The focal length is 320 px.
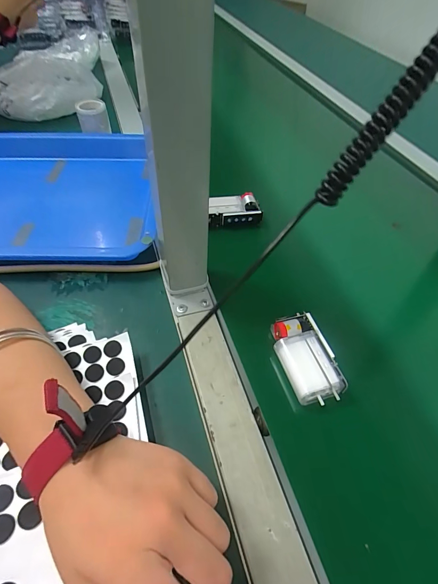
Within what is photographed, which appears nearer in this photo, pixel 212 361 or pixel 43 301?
pixel 212 361

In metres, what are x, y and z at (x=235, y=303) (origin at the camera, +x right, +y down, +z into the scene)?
(0.041, 0.030, 0.807)

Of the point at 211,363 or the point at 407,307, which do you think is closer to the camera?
the point at 211,363

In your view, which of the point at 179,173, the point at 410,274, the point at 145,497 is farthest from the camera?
the point at 410,274

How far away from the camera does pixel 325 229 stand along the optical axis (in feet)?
2.076

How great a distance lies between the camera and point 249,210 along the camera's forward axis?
0.412m

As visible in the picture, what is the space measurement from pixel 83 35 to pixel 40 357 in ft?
2.701

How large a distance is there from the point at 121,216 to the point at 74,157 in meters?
0.152

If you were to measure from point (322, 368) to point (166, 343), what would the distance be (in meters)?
0.141

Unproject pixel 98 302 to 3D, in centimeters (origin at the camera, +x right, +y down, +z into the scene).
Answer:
(-12.5, 1.1, 33.2)

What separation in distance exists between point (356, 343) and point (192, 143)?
0.563 metres

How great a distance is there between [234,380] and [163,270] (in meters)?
0.143

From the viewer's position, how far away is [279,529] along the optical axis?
8.50 inches

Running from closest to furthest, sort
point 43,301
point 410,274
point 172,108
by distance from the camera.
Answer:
point 172,108, point 43,301, point 410,274

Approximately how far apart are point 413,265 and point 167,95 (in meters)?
0.547

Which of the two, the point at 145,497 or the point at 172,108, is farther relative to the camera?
the point at 172,108

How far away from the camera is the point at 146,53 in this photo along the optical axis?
0.537ft

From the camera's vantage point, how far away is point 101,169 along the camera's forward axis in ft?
1.614

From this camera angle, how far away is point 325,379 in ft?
0.865

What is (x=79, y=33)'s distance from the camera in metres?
0.731

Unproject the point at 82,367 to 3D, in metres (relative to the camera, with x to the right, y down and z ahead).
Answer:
(-0.113, 0.062, 0.264)

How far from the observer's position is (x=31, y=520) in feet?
0.631

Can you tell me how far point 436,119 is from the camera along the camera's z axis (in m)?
0.677
